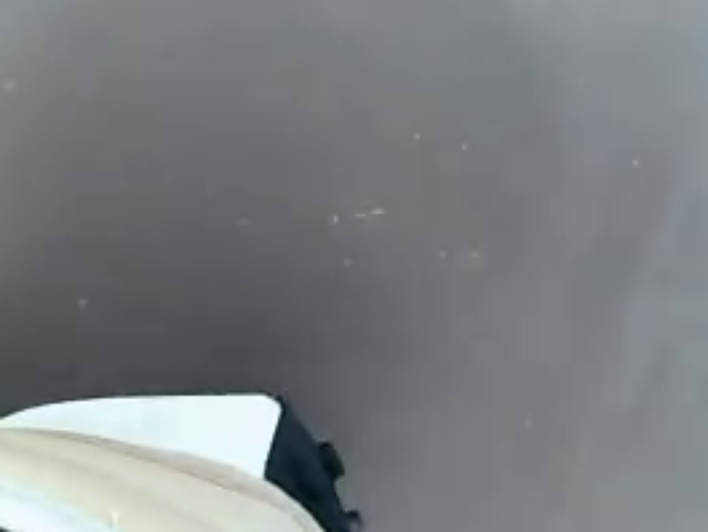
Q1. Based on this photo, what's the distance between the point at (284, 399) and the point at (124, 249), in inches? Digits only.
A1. 3

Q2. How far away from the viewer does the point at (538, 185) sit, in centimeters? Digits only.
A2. 21

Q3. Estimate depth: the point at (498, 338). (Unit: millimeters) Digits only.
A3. 199

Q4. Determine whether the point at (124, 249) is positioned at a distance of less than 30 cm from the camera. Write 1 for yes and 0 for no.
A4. 1

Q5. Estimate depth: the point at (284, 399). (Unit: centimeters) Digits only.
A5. 19

